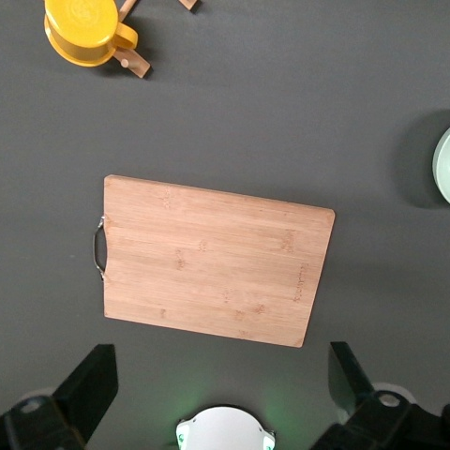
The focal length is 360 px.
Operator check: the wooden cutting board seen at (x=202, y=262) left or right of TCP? Left
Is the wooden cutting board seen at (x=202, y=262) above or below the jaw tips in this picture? Above
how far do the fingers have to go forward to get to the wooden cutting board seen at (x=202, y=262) Roughly 38.5 cm
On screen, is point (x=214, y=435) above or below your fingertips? Below
